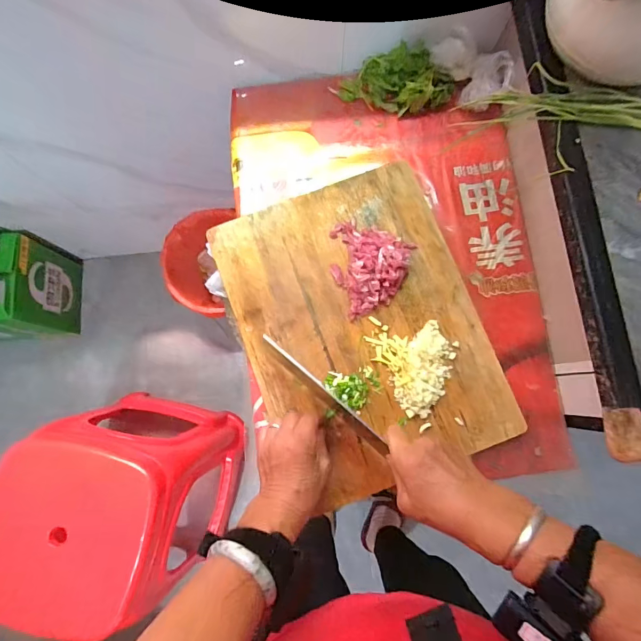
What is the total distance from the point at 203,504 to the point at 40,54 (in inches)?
41.95

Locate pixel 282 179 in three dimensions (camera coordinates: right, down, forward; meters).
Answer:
(-0.055, -0.202, 0.561)

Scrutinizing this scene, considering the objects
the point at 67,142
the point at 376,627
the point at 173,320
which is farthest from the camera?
the point at 173,320

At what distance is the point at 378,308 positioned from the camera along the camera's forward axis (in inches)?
20.31

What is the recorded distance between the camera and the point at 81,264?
1.120m

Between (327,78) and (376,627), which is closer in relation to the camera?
(376,627)

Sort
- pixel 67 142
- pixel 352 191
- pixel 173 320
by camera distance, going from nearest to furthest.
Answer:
pixel 352 191 → pixel 67 142 → pixel 173 320

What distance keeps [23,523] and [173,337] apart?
1.991 ft

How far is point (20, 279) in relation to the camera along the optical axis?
93.7 centimetres

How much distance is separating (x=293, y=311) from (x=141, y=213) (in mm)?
694

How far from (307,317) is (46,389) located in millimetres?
1045

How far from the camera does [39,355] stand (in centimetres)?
113.5

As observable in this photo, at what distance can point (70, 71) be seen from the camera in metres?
0.703

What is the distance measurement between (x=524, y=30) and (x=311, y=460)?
563mm

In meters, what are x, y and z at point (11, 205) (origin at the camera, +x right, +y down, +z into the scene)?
(-0.709, -0.265, 0.899)

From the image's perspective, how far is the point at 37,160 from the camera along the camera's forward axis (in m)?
0.821

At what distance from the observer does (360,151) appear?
0.567m

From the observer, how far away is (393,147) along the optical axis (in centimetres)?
56.8

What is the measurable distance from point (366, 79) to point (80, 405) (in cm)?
116.1

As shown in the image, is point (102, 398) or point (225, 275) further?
point (102, 398)

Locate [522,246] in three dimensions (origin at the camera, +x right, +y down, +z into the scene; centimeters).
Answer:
(27.9, -10.2, 54.1)

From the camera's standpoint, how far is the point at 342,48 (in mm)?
556

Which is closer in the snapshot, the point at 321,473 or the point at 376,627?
the point at 376,627
